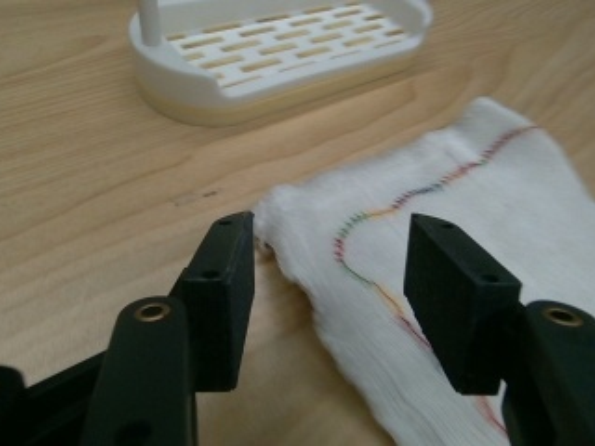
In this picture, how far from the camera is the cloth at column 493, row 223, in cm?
15.8 cm, roughly.
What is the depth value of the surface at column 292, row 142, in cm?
Somewhere near 17.7 cm.
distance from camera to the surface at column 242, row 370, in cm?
Depth: 11.5 cm.
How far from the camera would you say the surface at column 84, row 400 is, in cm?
That's 6.0 cm.
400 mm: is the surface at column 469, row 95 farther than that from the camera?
Nope
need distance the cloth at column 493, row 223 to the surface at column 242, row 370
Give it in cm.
Approximately 11.0 cm.
